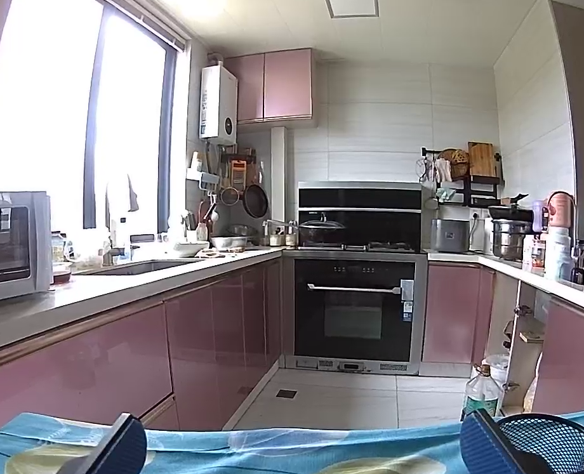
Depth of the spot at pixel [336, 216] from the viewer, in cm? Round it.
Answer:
282 cm
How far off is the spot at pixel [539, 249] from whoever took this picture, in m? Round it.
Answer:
1.62 m
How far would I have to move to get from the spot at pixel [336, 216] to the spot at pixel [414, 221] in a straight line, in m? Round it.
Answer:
0.56 m
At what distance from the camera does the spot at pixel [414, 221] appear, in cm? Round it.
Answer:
271 cm
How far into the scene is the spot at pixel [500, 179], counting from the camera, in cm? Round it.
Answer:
263 cm
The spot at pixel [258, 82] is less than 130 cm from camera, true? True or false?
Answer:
False
